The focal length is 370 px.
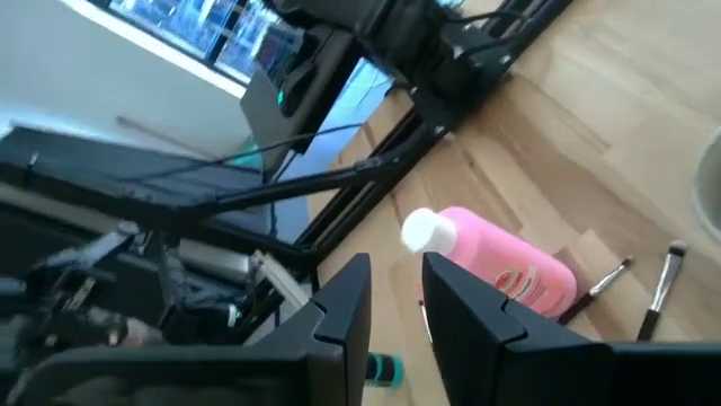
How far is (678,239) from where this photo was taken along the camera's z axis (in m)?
0.250

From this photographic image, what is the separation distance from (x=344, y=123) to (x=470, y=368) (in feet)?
2.221

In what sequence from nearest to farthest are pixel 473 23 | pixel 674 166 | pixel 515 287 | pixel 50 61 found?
pixel 515 287, pixel 674 166, pixel 473 23, pixel 50 61

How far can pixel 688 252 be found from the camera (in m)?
0.244

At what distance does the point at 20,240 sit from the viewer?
2.176 meters

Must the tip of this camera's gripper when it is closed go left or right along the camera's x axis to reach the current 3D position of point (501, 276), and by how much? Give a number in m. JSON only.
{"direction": "right", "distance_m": 0.075}

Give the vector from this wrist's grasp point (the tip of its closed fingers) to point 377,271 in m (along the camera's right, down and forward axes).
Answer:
(0.003, 0.072, 0.376)

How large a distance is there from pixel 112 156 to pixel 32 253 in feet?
2.552

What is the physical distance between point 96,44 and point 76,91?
1.405 ft

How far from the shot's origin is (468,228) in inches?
8.68

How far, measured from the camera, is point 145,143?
126.94 inches

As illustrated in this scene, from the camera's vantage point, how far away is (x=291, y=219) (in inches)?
25.55

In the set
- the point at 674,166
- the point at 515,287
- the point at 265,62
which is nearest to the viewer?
the point at 515,287

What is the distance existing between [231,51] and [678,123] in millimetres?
3442

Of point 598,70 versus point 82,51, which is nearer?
point 598,70

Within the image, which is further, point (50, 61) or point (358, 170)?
point (50, 61)

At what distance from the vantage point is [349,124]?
692 millimetres

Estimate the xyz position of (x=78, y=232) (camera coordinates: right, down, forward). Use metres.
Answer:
(-1.804, 0.185, 2.246)

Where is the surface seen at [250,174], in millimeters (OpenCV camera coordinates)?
(-1043, -257, 3239)

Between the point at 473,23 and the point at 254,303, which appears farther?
the point at 254,303

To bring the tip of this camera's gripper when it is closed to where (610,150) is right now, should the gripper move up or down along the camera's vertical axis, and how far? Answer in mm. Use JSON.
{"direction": "up", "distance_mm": 63}

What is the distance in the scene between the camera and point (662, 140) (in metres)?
0.279

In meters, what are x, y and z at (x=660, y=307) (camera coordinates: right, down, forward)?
(0.198, 0.070, 0.244)

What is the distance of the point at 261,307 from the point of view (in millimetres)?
683

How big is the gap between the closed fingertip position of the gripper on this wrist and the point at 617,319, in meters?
0.237

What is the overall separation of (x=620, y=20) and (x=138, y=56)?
11.044ft

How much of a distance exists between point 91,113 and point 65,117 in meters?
0.190
